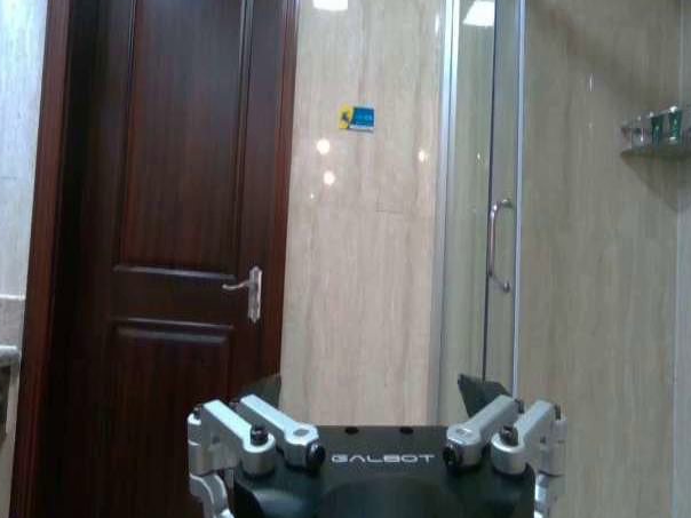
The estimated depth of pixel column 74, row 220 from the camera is 50.0 inches.
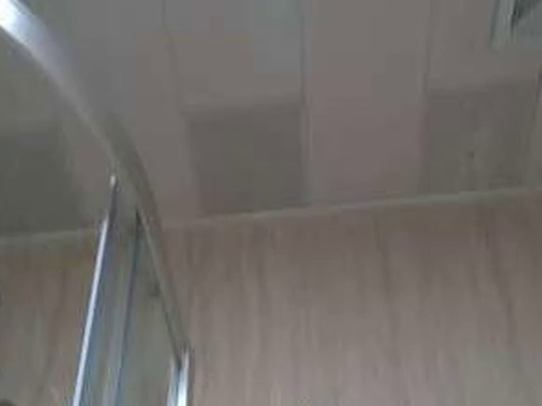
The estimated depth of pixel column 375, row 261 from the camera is 58.3 inches.
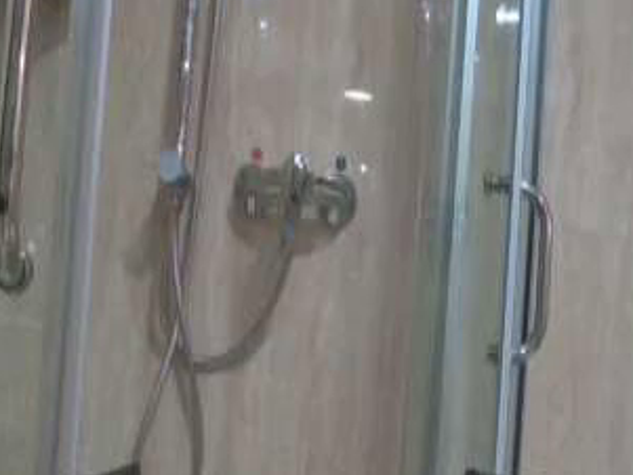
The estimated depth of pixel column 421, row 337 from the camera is 44.4 inches.
